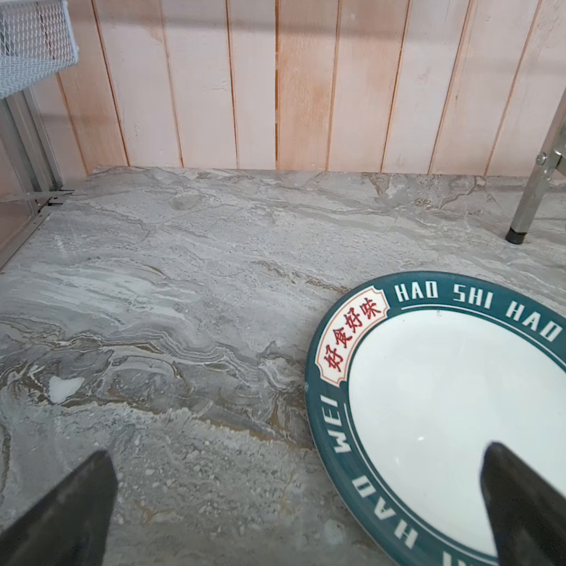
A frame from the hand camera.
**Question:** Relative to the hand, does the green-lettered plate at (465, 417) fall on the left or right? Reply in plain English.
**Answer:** To center on the green-lettered plate at (465, 417), the arm must translate right.

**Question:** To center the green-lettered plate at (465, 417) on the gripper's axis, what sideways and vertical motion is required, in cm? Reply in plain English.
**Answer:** In the gripper's frame, pointing the fingers straight at the green-lettered plate at (465, 417) calls for a shift of 9.8 centimeters right and 9.2 centimeters down.

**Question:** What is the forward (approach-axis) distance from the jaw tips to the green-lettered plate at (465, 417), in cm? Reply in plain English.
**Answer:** Along where the gripper points, the separation between its tips and the green-lettered plate at (465, 417) is 9.1 centimeters.

